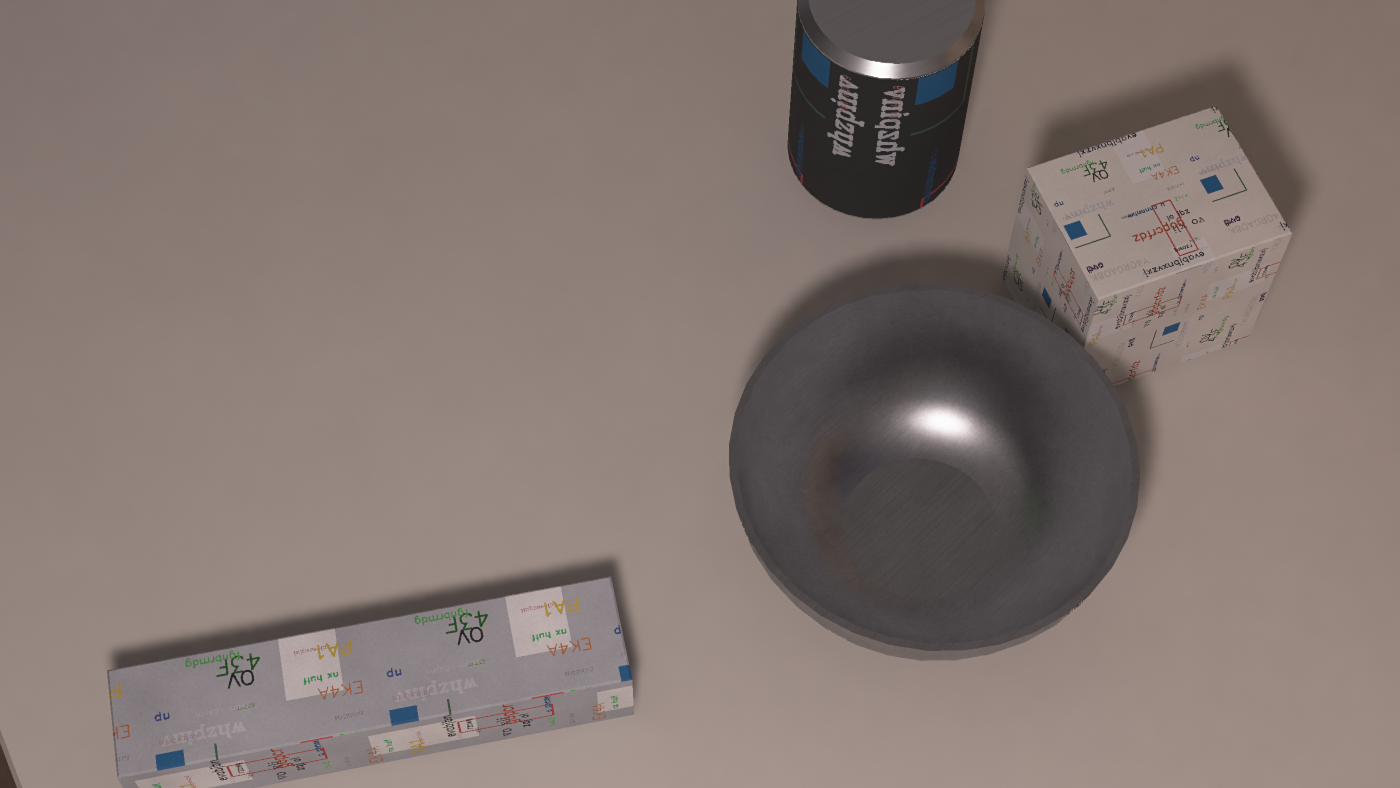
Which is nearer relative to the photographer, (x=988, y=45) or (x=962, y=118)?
(x=962, y=118)

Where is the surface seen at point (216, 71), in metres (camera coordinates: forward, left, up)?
(1.057, 0.213, 0.142)

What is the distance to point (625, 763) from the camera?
2.977 ft

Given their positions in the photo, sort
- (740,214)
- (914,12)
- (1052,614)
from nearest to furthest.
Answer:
(1052,614) → (914,12) → (740,214)

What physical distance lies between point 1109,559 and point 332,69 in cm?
41.4

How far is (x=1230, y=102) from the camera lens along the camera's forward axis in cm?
105.3

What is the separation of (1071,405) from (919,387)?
2.50 inches

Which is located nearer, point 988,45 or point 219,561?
point 219,561

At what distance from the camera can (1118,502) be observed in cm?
90.5

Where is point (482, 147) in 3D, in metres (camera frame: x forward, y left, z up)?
(1.039, 0.094, 0.107)

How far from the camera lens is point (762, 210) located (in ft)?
3.362

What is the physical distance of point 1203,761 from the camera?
2.983 feet

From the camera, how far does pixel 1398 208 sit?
40.44 inches

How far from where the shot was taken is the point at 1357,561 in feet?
3.113

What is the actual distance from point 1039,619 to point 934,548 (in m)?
0.064

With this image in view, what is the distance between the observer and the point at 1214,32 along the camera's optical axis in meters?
1.071

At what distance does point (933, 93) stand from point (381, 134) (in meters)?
0.251
